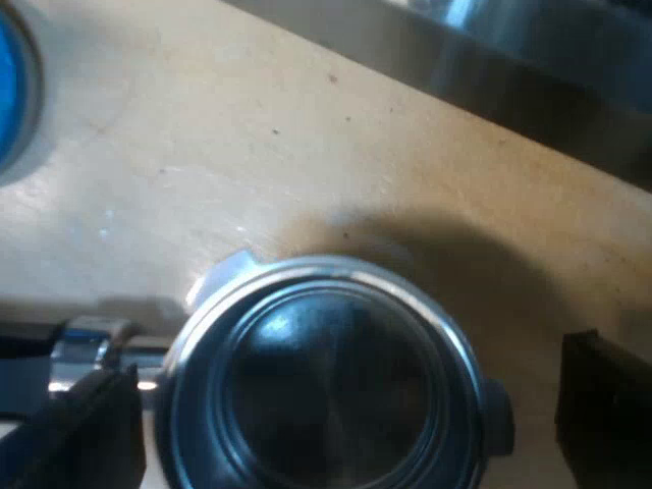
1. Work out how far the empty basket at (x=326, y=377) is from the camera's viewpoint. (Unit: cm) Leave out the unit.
12.5
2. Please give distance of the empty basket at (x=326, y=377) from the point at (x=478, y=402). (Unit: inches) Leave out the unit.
1.2
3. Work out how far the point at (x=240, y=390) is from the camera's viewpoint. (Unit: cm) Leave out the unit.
12.2
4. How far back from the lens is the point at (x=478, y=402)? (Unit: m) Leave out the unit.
0.115
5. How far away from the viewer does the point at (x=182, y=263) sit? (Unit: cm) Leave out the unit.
15.5
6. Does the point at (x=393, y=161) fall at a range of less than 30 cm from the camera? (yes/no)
Yes.
